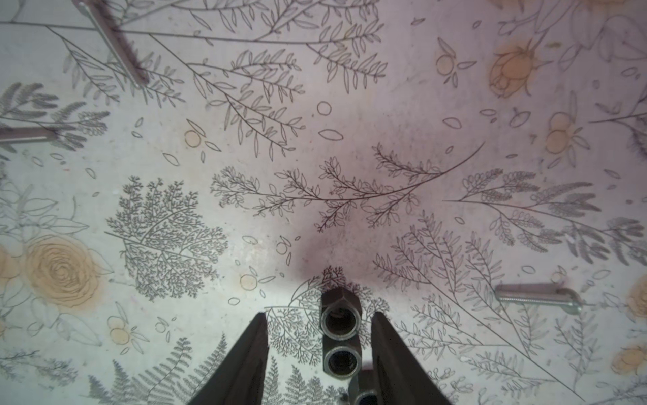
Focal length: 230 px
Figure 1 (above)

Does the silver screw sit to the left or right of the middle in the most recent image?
right
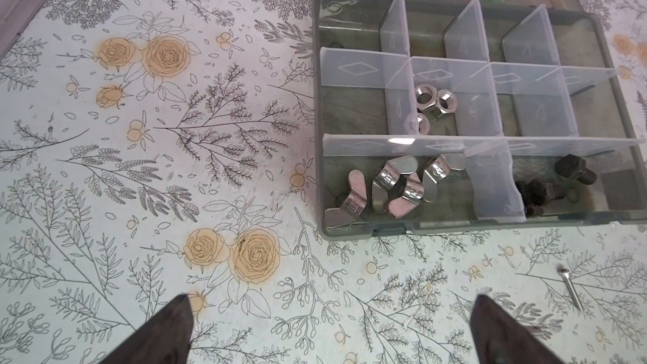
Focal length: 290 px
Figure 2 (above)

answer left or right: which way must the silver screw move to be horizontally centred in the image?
left
